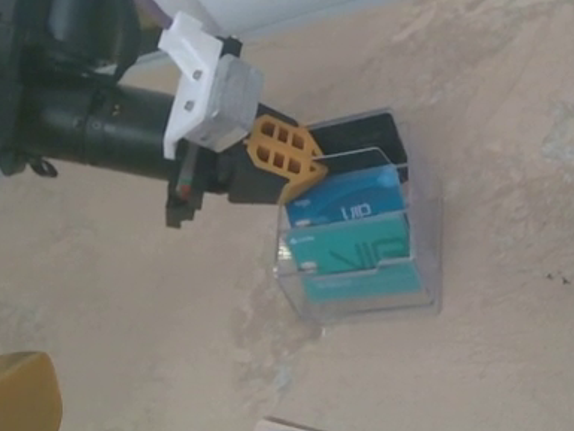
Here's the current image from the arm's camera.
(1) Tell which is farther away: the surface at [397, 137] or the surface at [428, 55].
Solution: surface at [428, 55]
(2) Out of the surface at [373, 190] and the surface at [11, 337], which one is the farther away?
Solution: surface at [11, 337]
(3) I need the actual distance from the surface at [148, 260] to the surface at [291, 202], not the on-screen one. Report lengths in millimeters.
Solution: 209
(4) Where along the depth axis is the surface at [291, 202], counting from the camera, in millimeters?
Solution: 418
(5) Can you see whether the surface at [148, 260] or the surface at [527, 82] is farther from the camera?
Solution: surface at [148, 260]
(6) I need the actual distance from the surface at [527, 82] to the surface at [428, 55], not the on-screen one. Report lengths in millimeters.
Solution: 106
